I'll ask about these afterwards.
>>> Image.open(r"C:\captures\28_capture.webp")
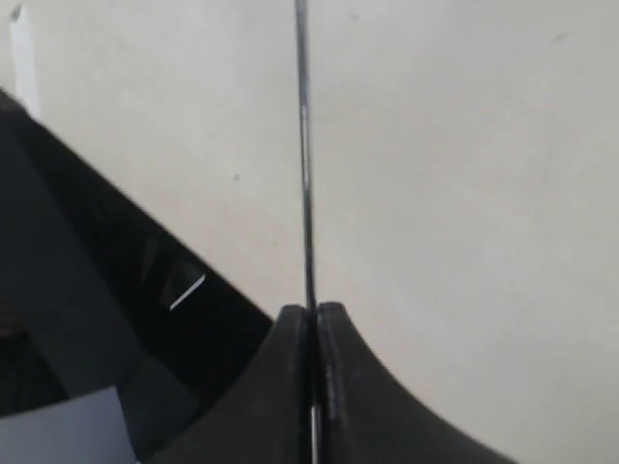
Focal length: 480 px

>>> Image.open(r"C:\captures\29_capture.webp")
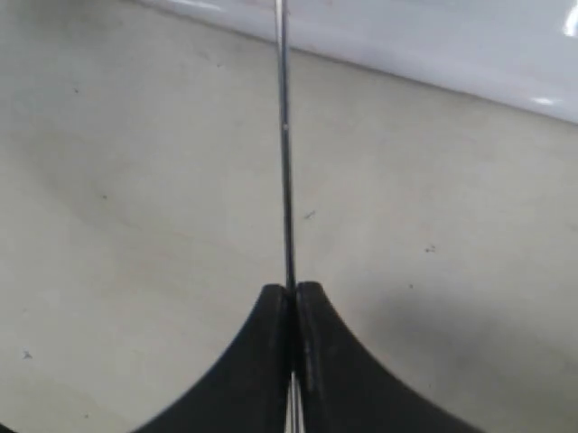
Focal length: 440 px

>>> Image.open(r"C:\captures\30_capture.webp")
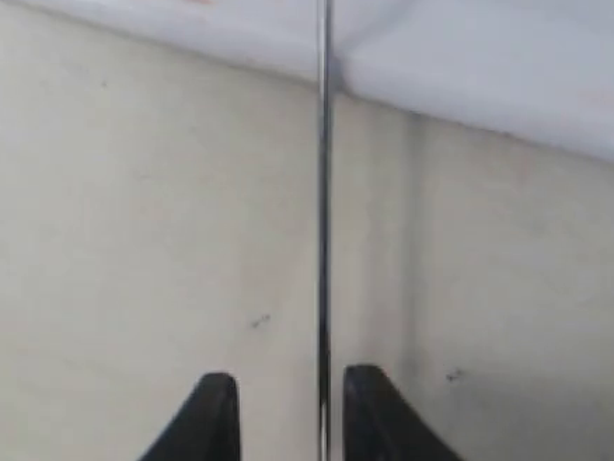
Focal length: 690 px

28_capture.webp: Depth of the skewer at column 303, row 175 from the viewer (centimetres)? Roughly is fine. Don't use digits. twenty-two centimetres
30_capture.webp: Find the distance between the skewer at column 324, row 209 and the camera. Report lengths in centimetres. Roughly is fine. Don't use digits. thirteen centimetres
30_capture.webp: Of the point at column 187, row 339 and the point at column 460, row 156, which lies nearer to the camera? the point at column 460, row 156
